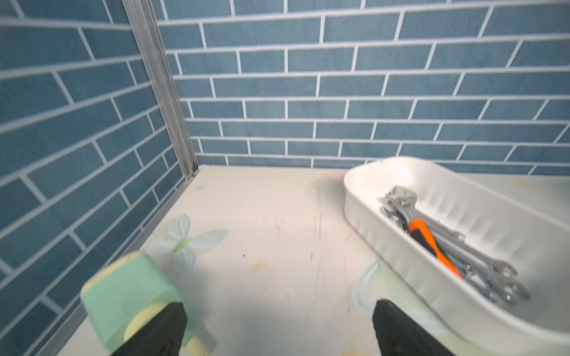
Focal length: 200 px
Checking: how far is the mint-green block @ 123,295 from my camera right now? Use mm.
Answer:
Somewhere near 159 millimeters.
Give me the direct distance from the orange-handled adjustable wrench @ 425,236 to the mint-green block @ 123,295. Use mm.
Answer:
~344 millimeters
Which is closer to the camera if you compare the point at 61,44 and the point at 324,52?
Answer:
The point at 61,44, I think.
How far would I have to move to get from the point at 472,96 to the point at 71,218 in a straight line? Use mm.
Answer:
Around 672 millimeters.
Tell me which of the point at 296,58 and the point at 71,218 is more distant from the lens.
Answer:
The point at 296,58 is farther.
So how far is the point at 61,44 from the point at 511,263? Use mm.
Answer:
They're about 636 millimeters apart.
